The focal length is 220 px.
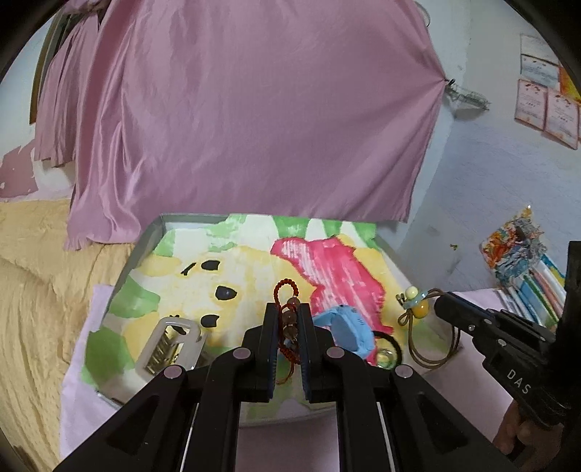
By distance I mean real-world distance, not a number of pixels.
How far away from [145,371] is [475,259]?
1271 mm

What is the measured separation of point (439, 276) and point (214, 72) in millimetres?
1458

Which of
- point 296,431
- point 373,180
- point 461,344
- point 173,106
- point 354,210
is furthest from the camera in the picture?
point 354,210

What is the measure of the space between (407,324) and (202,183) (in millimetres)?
767

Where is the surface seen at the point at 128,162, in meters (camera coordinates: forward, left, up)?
(0.567, 0.534, 0.306)

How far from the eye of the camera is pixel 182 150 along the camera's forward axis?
666 mm

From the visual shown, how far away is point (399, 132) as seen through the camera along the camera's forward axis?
31.91 inches

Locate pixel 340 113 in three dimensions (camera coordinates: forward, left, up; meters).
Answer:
(0.750, -0.213, 0.560)

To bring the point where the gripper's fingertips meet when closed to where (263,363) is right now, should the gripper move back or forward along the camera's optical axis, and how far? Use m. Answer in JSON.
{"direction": "back", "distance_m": 0.056}

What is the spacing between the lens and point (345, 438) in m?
0.041

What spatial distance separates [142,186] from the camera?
1.950ft

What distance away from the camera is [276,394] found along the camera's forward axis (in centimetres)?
15.2

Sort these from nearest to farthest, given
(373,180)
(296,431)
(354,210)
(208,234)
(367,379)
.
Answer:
(367,379)
(296,431)
(208,234)
(373,180)
(354,210)

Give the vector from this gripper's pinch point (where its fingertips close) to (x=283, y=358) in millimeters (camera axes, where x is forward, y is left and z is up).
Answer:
(49, 3, -57)

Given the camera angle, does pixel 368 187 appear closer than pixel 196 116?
No

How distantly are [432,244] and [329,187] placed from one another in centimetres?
76.1

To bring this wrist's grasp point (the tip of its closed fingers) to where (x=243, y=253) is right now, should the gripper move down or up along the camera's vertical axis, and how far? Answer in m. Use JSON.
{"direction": "up", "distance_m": 0.034}

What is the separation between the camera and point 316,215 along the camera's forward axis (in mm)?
974

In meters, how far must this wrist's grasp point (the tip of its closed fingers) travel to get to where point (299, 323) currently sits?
0.031

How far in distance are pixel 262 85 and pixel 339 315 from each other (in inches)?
31.66

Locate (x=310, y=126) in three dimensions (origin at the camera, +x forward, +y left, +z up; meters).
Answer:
(0.764, -0.092, 0.492)

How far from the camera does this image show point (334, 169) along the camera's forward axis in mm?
887

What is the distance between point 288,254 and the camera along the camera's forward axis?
0.300m

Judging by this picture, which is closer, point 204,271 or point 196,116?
point 204,271

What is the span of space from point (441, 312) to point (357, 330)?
72 millimetres

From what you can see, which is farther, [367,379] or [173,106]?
[173,106]

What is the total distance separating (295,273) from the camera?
0.279m
